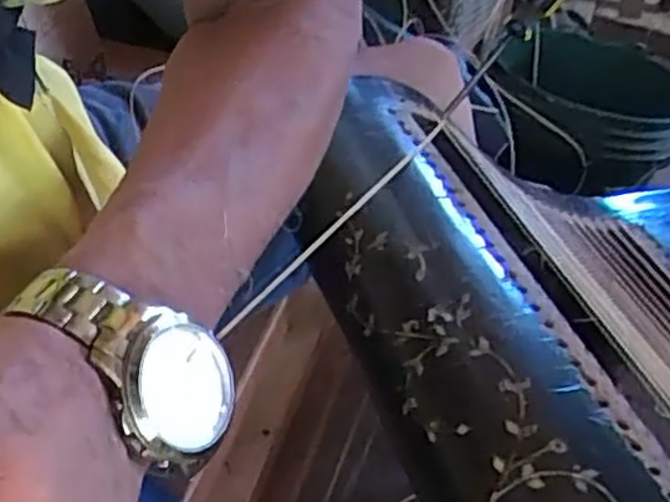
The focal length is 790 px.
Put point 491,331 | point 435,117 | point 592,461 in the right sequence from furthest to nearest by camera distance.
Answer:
point 435,117 > point 491,331 > point 592,461

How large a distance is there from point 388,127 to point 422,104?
5.0cm

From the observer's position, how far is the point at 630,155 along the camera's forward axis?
1256 mm

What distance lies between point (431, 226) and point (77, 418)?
314mm

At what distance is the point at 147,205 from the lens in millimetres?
261

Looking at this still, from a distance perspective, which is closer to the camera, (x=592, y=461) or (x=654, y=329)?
(x=592, y=461)

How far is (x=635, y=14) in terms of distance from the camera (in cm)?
181.6

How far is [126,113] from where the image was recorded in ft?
1.71

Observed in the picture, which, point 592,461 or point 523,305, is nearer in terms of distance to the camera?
point 592,461

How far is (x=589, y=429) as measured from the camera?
0.38 meters

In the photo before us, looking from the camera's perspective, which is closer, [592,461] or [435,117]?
[592,461]

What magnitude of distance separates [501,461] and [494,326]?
0.255 ft

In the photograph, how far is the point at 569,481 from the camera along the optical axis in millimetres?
358

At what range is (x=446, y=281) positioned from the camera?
448mm

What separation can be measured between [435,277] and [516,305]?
1.75 inches

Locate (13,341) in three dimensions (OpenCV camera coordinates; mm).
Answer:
(-89, 25, 208)

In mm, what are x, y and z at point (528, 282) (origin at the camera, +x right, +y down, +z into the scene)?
(102, 18, 450)

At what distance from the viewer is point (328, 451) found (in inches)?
30.24

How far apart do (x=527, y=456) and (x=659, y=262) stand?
1.267ft

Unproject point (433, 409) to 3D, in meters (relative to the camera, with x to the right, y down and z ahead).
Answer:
(0.047, 0.079, 0.399)

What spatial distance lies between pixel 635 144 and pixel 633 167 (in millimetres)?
54

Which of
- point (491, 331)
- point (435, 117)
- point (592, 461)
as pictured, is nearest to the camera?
point (592, 461)

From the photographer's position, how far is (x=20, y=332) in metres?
0.21
